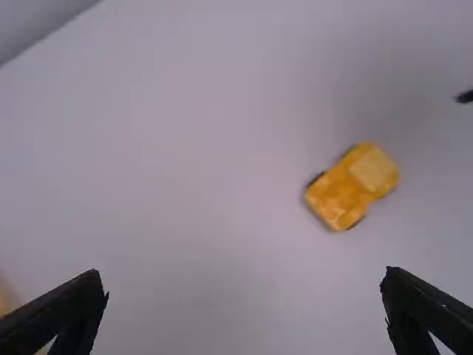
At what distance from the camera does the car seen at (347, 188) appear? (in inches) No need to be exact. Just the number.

11

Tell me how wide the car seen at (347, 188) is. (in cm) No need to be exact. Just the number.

5

